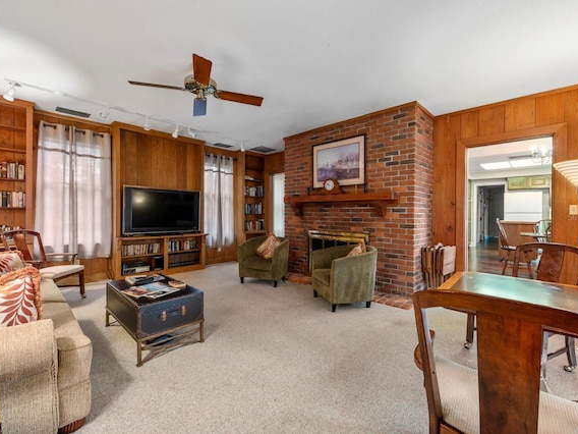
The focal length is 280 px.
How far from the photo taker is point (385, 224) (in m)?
3.79

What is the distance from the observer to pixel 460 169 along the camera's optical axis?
3.73 meters

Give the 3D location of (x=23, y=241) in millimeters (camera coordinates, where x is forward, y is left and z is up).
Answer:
(3172, 3118, -294)

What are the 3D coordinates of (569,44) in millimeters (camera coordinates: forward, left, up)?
(2314, -2261, 1393)

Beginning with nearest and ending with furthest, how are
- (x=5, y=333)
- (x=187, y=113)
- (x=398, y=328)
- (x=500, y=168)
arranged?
(x=5, y=333)
(x=398, y=328)
(x=187, y=113)
(x=500, y=168)

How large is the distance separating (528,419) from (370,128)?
12.1 ft

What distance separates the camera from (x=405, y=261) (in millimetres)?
3570

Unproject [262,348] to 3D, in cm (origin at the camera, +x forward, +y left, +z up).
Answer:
(220, 22, -105)

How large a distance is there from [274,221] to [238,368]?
4.76 metres

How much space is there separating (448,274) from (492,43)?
8.61 feet

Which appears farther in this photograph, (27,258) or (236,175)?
(236,175)

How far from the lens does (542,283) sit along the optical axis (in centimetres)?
177

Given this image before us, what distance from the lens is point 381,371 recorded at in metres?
1.92

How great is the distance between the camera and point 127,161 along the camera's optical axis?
14.6 ft

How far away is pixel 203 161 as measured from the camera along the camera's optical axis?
5280mm

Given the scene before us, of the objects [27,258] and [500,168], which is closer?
[27,258]

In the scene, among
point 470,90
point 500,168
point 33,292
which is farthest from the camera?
point 500,168

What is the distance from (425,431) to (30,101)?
5.10 meters

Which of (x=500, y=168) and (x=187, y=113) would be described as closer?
(x=187, y=113)

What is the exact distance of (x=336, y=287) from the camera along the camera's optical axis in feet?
9.77

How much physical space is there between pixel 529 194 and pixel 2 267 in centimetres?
1134

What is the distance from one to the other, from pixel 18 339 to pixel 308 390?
1465 mm

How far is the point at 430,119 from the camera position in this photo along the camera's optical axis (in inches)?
153
